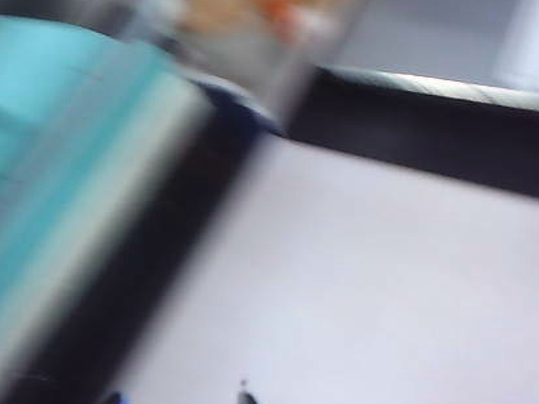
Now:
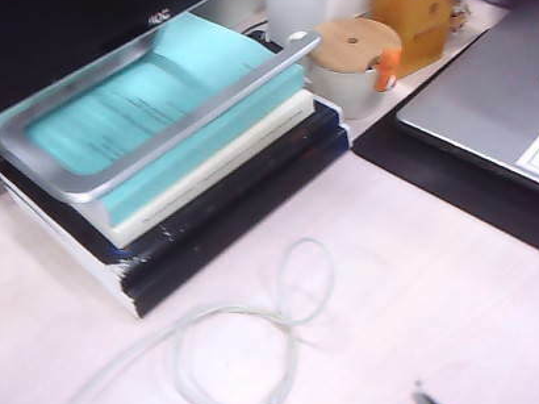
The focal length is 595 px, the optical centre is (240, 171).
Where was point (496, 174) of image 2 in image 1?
[477, 105]
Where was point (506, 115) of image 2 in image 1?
[467, 11]
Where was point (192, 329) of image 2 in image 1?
out of view
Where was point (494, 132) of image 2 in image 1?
[458, 43]
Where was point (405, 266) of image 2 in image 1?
[386, 294]
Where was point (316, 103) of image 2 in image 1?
[200, 86]
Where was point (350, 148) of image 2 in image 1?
[270, 129]
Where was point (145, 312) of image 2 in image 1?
out of view
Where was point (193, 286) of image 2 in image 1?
out of view
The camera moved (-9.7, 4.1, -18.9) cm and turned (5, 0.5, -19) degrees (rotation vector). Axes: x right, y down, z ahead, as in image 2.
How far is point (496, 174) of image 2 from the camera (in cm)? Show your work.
In image 1: (477, 105)
Lens distortion: small
Corrected for the turn = (477, 105) rotated by (-5, -0.5, 19) degrees = (471, 236)
Shift in y = 236 - 174 = 62 px
Pixels from centre = 236 - 171 = 65 px
Depth = (focal length * move down - pixels from centre * move ahead) / shift = (595 * 4.1 - 65 * (-18.9)) / 62 = (2439.5 - (-1228.5)) / 62 = 3668 / 62 = 59.2 cm
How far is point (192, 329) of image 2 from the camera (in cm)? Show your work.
In image 1: out of view, so can't triangulate
Depth ≈ 49.7 cm
